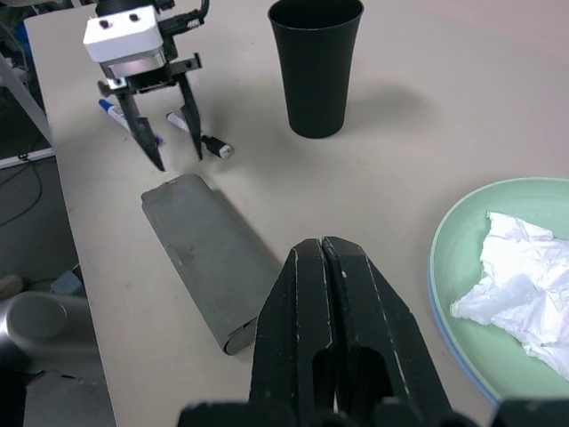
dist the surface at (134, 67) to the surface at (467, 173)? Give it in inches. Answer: 12
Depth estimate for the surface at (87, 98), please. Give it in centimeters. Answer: 46
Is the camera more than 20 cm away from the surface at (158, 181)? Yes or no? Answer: yes
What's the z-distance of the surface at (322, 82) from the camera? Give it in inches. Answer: 12
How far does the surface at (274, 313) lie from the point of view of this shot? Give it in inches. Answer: 3
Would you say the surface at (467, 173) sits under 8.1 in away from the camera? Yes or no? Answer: no
